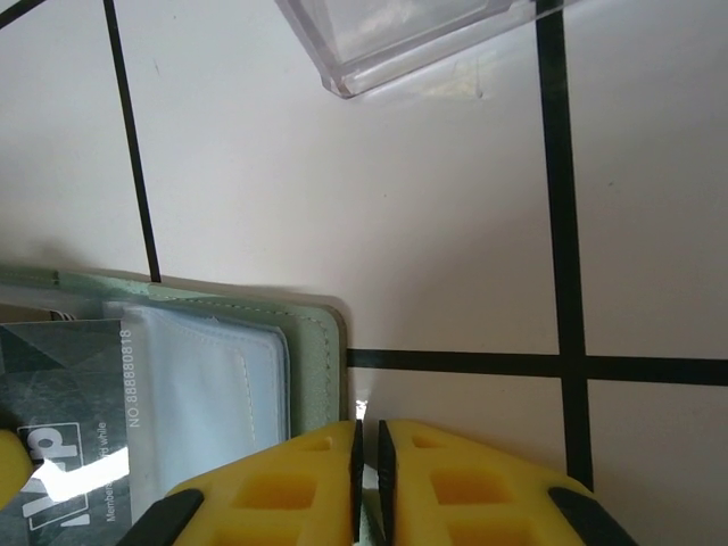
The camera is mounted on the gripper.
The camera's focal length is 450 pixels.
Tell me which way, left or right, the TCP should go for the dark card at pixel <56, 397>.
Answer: Left
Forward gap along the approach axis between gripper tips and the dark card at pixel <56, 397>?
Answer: 2.1 cm
